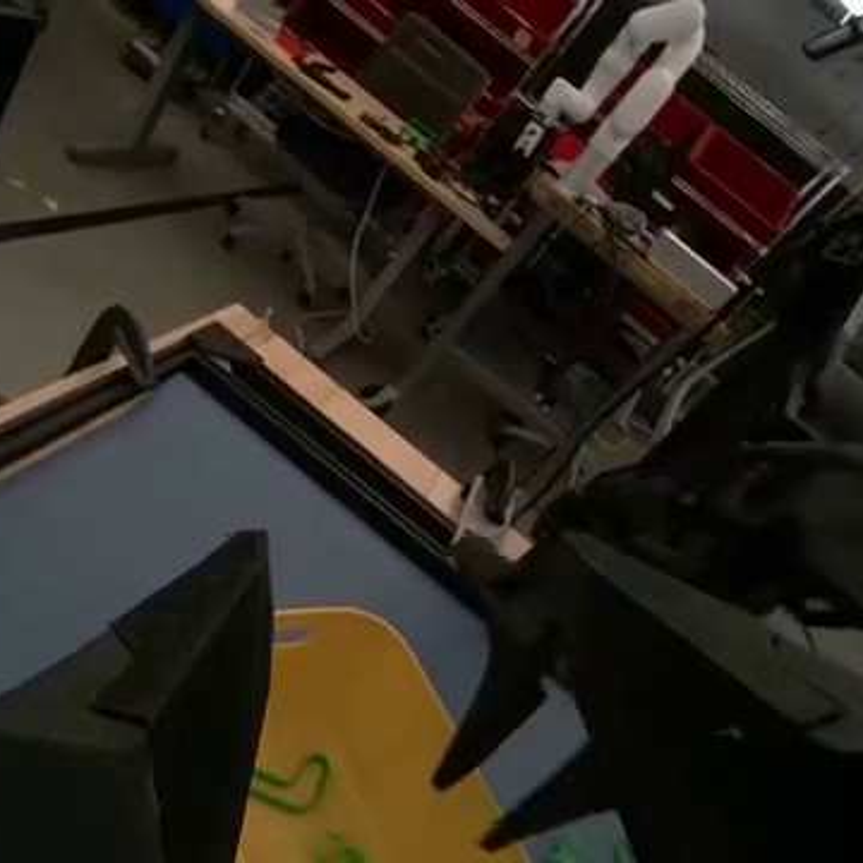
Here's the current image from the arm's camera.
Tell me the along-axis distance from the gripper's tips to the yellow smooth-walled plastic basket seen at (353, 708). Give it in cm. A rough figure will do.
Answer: 28 centimetres
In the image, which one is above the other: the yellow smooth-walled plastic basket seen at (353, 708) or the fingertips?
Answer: the fingertips
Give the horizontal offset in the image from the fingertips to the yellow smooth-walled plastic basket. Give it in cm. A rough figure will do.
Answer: left 1 centimetre
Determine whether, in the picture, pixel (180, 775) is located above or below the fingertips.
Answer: below
